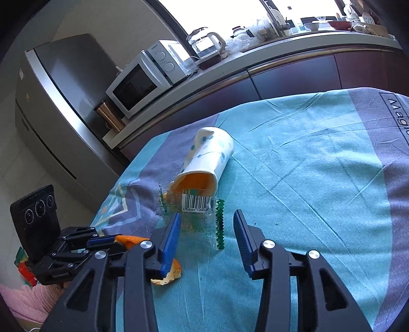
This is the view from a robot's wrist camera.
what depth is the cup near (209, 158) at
0.15 m or so.
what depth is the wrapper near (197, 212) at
0.14 m or so.
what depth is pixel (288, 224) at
0.11 m or so.
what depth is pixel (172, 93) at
0.51 m or so.
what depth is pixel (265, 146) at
0.19 m or so.
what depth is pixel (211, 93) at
0.49 m or so.
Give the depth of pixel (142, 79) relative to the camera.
0.63 m or so.
